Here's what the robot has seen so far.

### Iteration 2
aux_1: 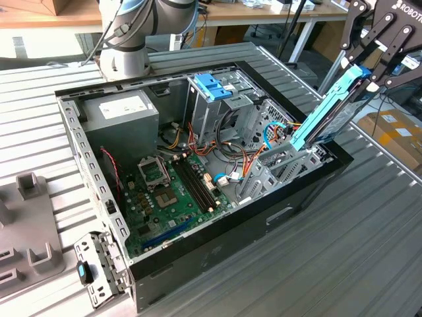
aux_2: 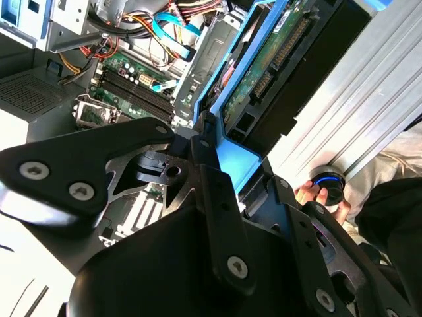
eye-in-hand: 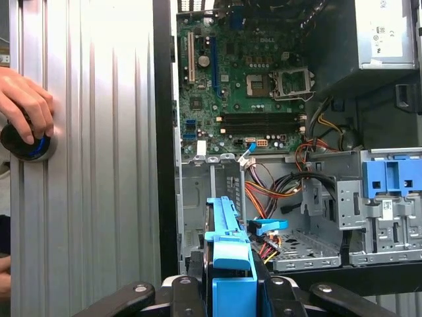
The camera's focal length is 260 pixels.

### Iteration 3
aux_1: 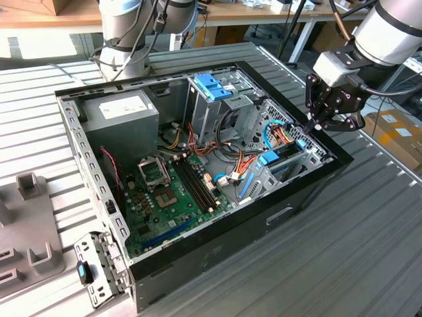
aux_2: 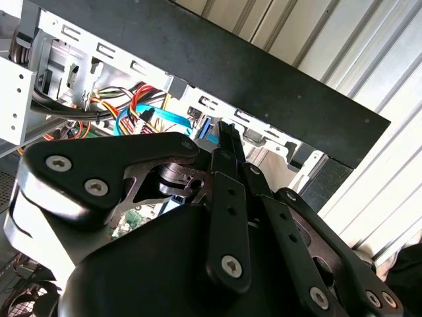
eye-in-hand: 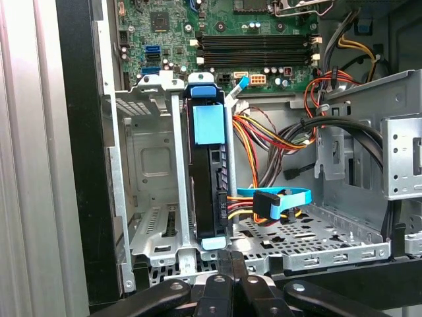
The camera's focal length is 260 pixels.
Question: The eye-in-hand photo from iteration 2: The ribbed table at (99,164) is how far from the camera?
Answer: Roughly 456 millimeters.

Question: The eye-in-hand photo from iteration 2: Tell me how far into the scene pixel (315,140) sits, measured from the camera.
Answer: It's about 432 millimeters away.

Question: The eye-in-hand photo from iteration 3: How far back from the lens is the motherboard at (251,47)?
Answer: Estimated at 311 millimeters.

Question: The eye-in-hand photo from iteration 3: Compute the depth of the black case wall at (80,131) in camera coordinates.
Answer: Roughly 152 millimeters.

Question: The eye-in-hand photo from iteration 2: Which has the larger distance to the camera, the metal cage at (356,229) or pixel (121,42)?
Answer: Pixel (121,42) is further away.

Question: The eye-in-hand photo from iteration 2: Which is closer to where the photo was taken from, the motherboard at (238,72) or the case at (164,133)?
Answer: Closer: the case

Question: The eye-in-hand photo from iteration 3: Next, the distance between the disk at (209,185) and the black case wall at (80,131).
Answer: Somewhere around 89 millimeters.

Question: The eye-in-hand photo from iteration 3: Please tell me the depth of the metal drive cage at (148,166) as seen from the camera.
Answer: It's 326 millimeters away.

